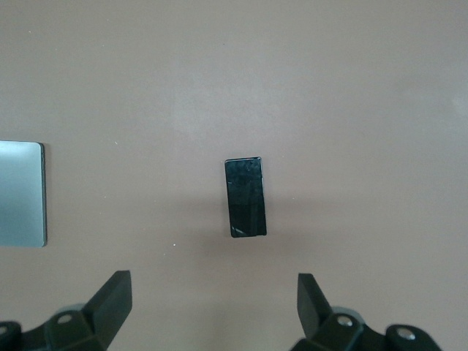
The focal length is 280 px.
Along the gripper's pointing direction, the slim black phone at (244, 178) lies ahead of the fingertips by 0.393 m.
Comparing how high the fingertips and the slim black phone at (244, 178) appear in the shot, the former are lower.
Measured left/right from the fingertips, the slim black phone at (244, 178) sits 0.032 m to the right.
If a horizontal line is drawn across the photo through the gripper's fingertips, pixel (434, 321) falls below it.
